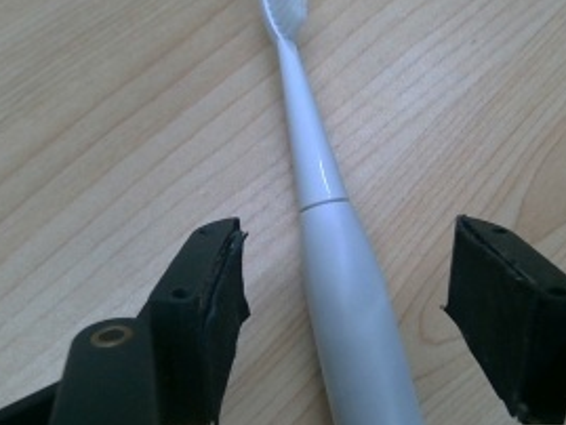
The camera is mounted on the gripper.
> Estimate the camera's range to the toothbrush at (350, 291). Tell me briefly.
Looks like 13.0 centimeters.
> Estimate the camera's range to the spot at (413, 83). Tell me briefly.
Looks like 16.2 centimeters.
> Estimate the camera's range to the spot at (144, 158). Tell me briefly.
Looks like 15.7 centimeters.
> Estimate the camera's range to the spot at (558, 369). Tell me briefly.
Looks like 7.1 centimeters.
